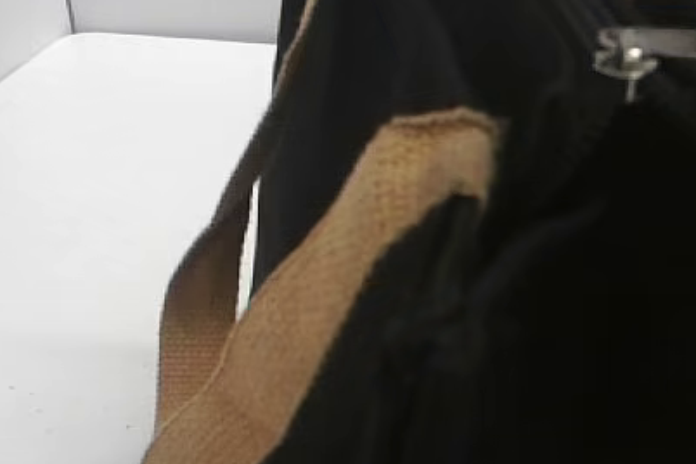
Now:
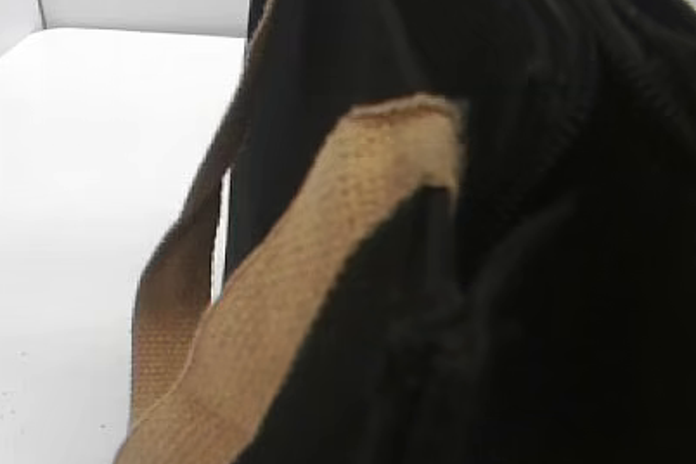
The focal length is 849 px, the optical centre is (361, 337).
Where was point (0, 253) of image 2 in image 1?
[28, 254]
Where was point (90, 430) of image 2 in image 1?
[115, 429]
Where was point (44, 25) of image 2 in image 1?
[72, 29]
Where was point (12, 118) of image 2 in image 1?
[42, 121]
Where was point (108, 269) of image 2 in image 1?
[134, 270]
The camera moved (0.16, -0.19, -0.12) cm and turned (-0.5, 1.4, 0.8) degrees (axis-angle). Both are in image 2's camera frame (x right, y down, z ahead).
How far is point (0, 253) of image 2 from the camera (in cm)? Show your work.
Match in image 1: (28, 254)
Lens distortion: small
With the camera's turn undone = (28, 254) rotated by (0.5, -1.4, -0.8) degrees = (2, 251)
Parallax in x = 2 - 0 = 2 px, too small to triangulate
Depth by eye ≈ 45.8 cm
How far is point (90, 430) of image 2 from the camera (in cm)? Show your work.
Match in image 1: (115, 429)
Lens distortion: small
With the camera's turn undone = (115, 429) rotated by (0.5, -1.4, -0.8) degrees = (94, 426)
Parallax in x = 94 - 90 = 4 px, too small to triangulate
Depth by eye ≈ 34.8 cm
